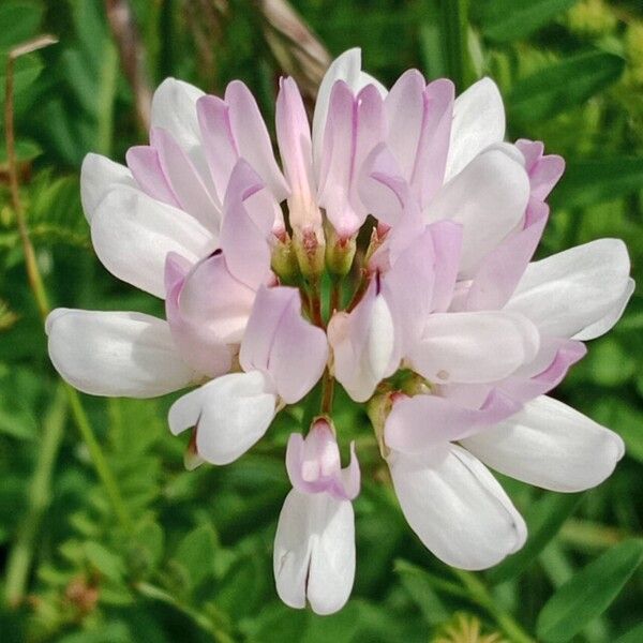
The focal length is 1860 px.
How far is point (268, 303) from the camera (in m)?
0.09
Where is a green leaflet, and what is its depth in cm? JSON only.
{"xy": [563, 86], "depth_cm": 12.7}
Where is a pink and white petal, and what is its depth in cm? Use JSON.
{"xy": [549, 447], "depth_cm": 9.8}
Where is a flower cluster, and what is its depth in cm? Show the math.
Location: (352, 307)
Opposite edges: (90, 156), (613, 465)
Size in pixels = sqrt((613 - 90)^2 + (465 - 156)^2) = 607 px
Real size: about 3.2 cm
Distance = focal length * real size / size in pixels = 1860 * 3.2 / 607 = 9.8 cm
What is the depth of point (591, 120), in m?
0.14
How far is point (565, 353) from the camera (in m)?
0.10
